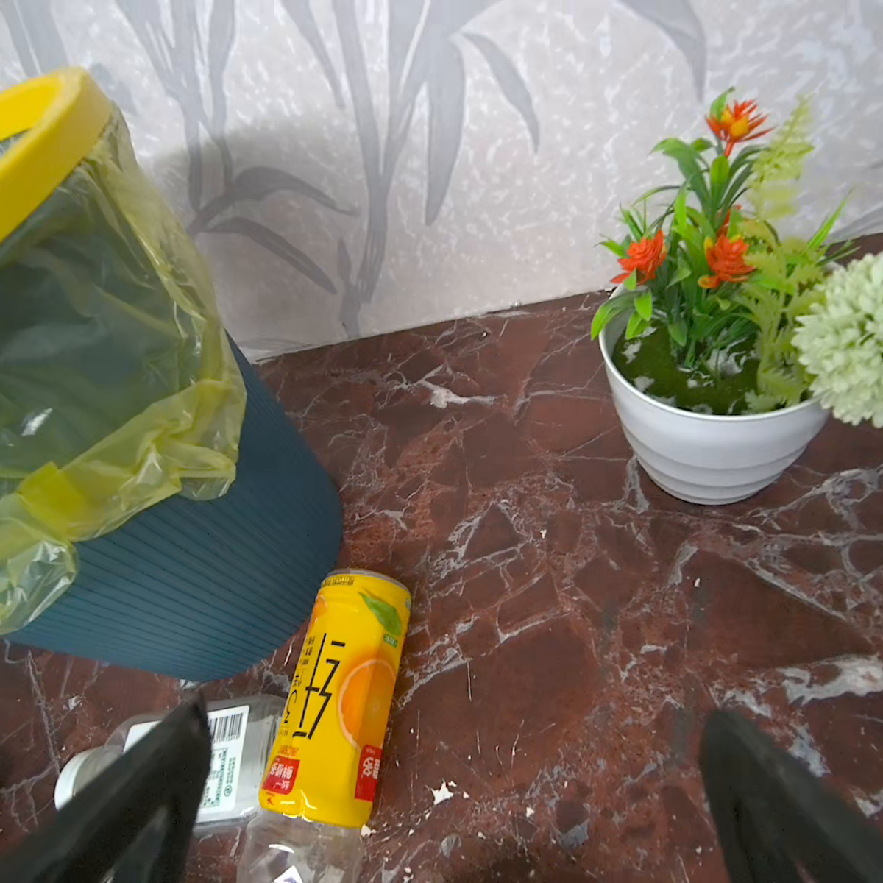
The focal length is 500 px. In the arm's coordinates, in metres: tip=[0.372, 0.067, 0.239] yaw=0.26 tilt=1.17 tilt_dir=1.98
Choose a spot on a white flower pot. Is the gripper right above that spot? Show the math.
White flower pot: pixel (709, 458)
Where the gripper would land: (589, 821)
Error right in the image ≈ 0.100 m
Error up in the image ≈ 0.143 m
Image right, in the arm's axes = (cos(yaw), sin(yaw)) = (cos(0.26), sin(0.26)) = (0.966, 0.257)
Image up, in the arm's axes = (-sin(yaw), cos(yaw)) = (-0.257, 0.966)
Move = error right * image right + error up * image up = 0.100 * (0.966, 0.257) + 0.143 * (-0.257, 0.966) = (0.060, 0.164) m
New position = tip + move = (0.372, 0.067) + (0.060, 0.164) = (0.432, 0.231) m
Distance to move = sqrt(0.060^2 + 0.164^2) = 0.175 m
Lined up (within 0.02 m)? 0.175 >= 0.02, so no
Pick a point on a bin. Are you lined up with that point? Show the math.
Bin: pixel (42, 470)
Where the gripper would land: (589, 821)
Error right in the image ≈ -0.160 m
Error up in the image ≈ 0.093 m
Image right, in the arm's axes = (cos(yaw), sin(yaw)) = (cos(0.26), sin(0.26)) = (0.966, 0.257)
Image up, in the arm's axes = (-sin(yaw), cos(yaw)) = (-0.257, 0.966)
Move = error right * image right + error up * image up = -0.160 * (0.966, 0.257) + 0.093 * (-0.257, 0.966) = (-0.178, 0.049) m
New position = tip + move = (0.372, 0.067) + (-0.178, 0.049) = (0.194, 0.116) m
Distance to move = sqrt((-0.178)^2 + 0.049^2) = 0.185 m
Lined up (within 0.02 m)? 0.185 >= 0.02, so no
